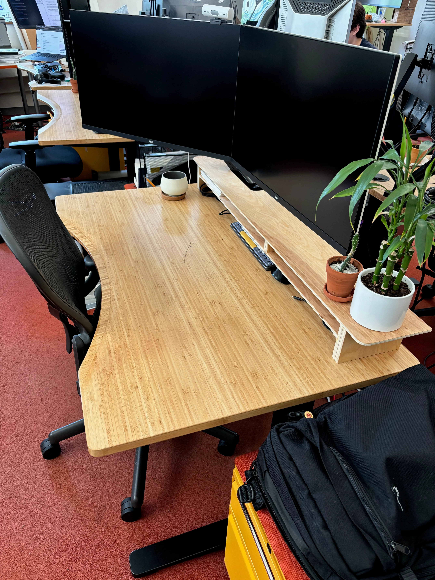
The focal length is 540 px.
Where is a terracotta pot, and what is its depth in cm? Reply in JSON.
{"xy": [341, 278], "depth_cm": 108.3}
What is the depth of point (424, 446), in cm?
94.5
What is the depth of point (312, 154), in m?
1.200
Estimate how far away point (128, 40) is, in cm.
151.4
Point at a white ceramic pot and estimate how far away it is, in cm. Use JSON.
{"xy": [379, 305], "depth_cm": 103.3}
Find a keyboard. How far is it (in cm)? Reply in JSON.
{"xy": [253, 246], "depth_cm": 148.4}
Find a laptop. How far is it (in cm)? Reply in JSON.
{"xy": [48, 44], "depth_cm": 353.0}
